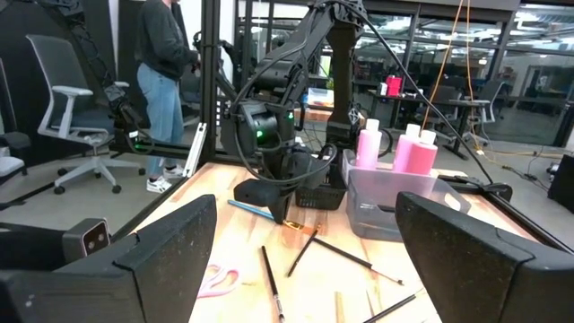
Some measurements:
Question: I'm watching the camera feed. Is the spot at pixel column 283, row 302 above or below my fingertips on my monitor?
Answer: Below.

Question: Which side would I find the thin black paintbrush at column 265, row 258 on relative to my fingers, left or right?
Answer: Left.

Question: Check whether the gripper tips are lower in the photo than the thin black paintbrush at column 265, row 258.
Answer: No.

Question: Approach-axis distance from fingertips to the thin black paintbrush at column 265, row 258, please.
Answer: 256 mm.

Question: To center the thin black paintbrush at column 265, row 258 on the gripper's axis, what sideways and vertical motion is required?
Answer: Left: 42 mm; down: 229 mm.

